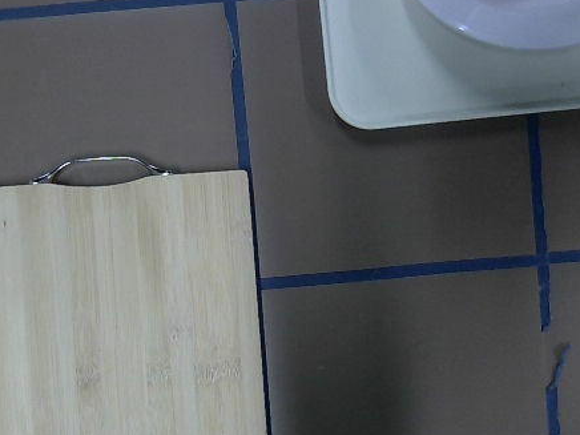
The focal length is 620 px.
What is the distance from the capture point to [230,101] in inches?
20.30

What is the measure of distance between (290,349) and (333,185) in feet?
0.461

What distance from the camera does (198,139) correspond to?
513 millimetres

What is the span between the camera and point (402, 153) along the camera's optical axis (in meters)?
0.520

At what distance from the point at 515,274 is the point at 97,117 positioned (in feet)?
1.210

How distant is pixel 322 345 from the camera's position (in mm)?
510

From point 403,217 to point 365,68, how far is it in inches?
4.99

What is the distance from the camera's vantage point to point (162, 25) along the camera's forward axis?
51.5 centimetres

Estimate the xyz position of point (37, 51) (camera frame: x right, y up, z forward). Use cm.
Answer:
(-20.9, 13.8, 50.8)

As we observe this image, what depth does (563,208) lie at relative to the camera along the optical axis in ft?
1.716

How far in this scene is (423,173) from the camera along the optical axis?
1.704 ft

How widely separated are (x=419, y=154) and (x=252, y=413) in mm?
253

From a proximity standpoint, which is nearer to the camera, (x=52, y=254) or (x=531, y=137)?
(x=52, y=254)

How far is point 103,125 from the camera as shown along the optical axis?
50.9 cm

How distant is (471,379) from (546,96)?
9.51 inches

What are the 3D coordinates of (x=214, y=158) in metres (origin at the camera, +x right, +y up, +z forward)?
(-0.062, 0.048, 0.513)

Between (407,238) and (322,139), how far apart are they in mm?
109

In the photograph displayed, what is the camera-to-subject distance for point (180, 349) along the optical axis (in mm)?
495

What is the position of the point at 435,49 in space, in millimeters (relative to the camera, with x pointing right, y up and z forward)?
(119, 137, 523)
